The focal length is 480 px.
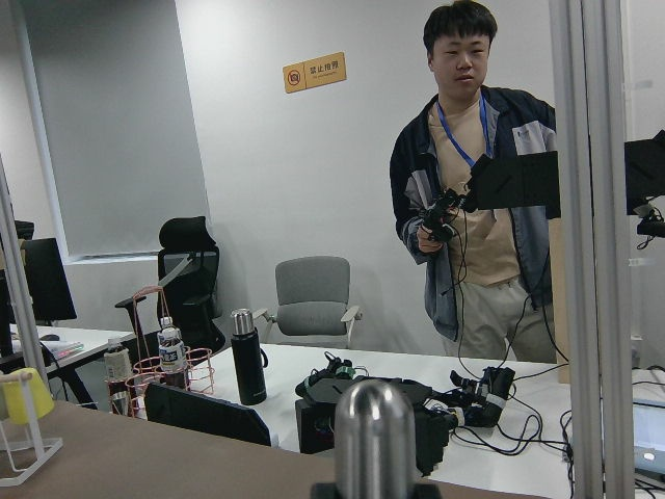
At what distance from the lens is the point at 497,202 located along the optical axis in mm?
1132

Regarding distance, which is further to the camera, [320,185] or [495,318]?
[320,185]

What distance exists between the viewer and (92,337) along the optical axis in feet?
6.843

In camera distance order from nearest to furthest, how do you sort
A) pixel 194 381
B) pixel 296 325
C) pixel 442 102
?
pixel 194 381 < pixel 442 102 < pixel 296 325

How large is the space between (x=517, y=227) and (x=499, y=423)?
0.628 m

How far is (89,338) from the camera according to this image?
207.4 centimetres

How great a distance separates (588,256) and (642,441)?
1.723ft

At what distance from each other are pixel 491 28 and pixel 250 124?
6.377ft

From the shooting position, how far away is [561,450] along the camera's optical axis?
885 mm

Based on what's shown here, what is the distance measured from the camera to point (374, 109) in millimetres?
2634

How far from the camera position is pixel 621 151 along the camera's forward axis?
490 millimetres

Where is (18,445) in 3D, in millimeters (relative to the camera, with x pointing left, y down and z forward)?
(616, 386, 933)

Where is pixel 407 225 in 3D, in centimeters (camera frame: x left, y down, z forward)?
(-24.5, -7.6, 158.7)

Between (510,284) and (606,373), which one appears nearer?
(606,373)

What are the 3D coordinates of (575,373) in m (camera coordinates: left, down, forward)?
(-0.274, 0.143, 0.545)

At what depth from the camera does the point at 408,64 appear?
8.240 ft

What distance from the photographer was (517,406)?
106.2 cm

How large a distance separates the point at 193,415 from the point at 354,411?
0.942 m

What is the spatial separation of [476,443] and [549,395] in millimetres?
263

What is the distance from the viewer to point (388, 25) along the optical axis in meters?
2.522

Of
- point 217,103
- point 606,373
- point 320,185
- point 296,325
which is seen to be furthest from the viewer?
point 217,103

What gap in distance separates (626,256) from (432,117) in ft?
3.647

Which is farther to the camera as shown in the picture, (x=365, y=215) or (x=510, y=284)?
(x=365, y=215)
